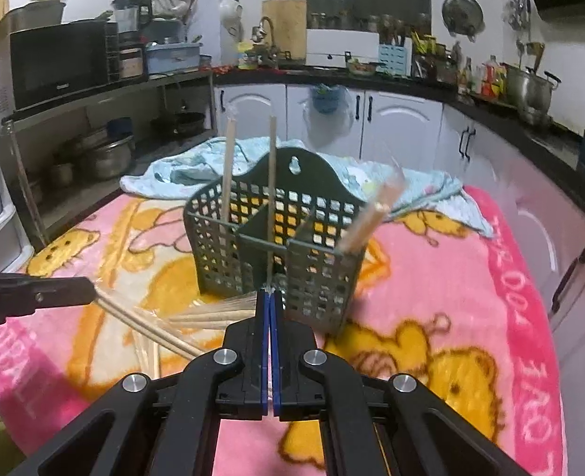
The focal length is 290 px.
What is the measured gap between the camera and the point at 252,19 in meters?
1.61

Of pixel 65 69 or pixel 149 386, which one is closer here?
pixel 149 386

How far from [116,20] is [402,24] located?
1684 mm

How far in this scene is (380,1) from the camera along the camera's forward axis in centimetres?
140.2

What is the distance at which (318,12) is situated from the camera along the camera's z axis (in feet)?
5.13

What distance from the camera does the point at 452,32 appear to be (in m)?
1.30

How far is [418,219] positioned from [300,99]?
1.14 metres

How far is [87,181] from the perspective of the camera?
3.060ft

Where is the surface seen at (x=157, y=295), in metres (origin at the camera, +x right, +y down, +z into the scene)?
(-0.162, 0.071, 0.319)

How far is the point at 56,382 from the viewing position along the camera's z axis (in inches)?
7.64

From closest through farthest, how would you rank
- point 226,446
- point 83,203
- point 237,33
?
point 226,446
point 83,203
point 237,33

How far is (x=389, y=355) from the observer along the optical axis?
262mm

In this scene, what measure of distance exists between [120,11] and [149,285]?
1.22 m

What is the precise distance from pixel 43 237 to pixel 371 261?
94.0 centimetres

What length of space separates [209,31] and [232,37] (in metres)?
0.20

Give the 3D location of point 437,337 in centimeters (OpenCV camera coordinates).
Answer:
(16.1, 10.9, 27.5)

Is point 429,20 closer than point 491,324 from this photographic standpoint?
No

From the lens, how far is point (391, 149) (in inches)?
54.91

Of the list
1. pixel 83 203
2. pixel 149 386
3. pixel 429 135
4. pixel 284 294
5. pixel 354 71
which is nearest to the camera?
pixel 149 386

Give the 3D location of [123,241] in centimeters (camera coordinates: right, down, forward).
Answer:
(-26.9, 0.8, 40.4)

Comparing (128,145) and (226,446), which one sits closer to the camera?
(226,446)

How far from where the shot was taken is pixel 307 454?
0.18 m

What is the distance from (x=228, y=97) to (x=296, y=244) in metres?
1.50
